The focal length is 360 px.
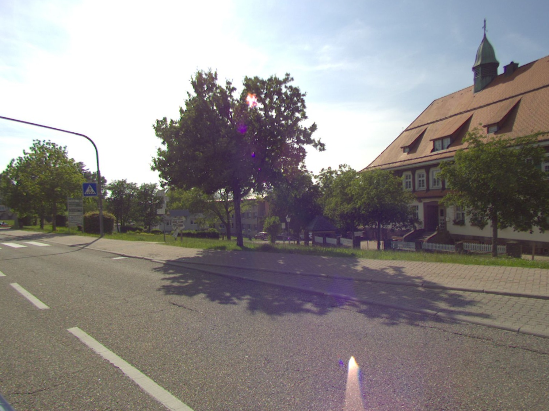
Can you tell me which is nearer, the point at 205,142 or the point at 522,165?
the point at 205,142

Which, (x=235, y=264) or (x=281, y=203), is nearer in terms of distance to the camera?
(x=235, y=264)

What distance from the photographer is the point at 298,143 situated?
1120cm

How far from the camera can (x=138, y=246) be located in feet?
52.7

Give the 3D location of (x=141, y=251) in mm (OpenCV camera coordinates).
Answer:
(-5128, 1728, 14033)

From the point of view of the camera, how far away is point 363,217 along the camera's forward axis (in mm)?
35041

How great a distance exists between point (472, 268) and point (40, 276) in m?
10.1

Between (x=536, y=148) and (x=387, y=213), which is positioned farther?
(x=387, y=213)

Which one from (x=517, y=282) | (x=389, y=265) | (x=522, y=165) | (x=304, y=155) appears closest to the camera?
(x=517, y=282)

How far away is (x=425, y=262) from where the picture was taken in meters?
8.71

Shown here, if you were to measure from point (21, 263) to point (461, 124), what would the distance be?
3803 centimetres

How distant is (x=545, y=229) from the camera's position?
898 inches

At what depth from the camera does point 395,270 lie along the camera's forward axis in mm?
8113

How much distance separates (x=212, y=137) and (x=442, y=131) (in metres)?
33.0

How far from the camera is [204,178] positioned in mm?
13837

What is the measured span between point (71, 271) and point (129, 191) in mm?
49627

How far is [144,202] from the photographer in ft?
190

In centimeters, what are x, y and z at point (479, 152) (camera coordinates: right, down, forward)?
(1361, -338, 2423)

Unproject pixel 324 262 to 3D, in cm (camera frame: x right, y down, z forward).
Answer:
(132, 146, 962)

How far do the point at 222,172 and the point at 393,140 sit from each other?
4068 centimetres

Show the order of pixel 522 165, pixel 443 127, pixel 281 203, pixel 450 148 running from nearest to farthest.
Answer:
1. pixel 522 165
2. pixel 450 148
3. pixel 443 127
4. pixel 281 203

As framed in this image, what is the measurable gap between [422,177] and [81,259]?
35754mm

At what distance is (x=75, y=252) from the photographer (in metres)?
15.1
